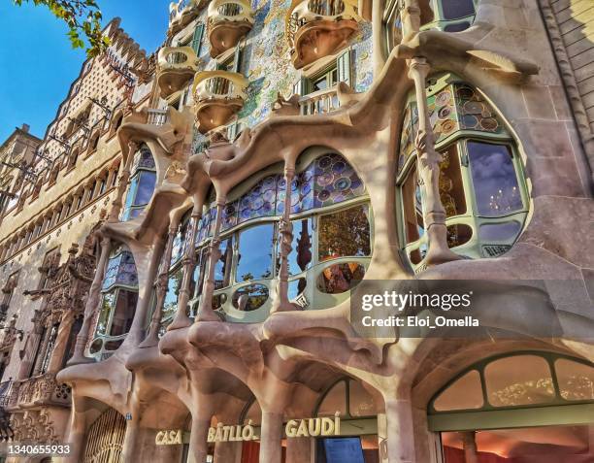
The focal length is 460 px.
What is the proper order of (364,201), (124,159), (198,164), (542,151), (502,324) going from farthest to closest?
(124,159), (198,164), (364,201), (542,151), (502,324)

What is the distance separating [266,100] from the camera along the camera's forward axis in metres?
13.1

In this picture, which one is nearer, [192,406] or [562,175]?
[562,175]

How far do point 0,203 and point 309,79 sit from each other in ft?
107

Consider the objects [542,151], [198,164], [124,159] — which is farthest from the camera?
[124,159]

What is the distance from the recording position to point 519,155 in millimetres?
6742

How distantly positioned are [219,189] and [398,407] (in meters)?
5.84

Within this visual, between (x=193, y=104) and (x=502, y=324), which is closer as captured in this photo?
(x=502, y=324)

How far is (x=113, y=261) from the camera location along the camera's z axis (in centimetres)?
1416

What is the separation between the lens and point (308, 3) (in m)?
12.0

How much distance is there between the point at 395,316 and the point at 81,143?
23.6 metres

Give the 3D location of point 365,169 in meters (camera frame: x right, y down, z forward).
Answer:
(1.27, -1.15, 8.49)

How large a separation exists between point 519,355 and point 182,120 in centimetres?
1234

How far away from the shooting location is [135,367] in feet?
33.2

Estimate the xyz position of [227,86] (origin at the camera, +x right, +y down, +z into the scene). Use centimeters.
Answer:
(-212, -441, 1395)

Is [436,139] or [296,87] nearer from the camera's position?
[436,139]

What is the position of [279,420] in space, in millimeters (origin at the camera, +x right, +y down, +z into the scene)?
(-318, 3348, 8086)

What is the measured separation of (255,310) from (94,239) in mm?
11029

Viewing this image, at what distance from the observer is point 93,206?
766 inches

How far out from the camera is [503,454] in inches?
269

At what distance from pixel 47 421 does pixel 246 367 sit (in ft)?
30.1

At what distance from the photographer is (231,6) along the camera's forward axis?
1605cm

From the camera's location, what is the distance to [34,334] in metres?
17.8
